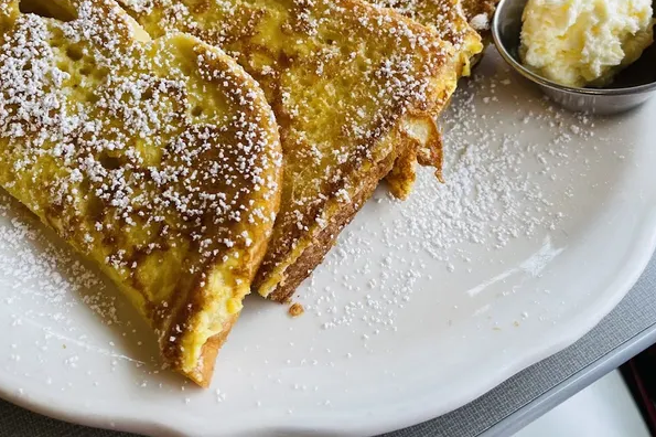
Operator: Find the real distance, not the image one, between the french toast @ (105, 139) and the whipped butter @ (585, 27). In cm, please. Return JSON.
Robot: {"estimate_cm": 13.7}
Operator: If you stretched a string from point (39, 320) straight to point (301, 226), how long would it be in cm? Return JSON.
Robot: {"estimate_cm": 7.1}
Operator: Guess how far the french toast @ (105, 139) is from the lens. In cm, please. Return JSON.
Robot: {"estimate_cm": 31.4}
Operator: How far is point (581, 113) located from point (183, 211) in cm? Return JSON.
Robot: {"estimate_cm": 12.2}
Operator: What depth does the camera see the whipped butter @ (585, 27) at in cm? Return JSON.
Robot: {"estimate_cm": 32.9}
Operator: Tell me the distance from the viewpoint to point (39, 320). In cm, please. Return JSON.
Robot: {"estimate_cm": 29.9}
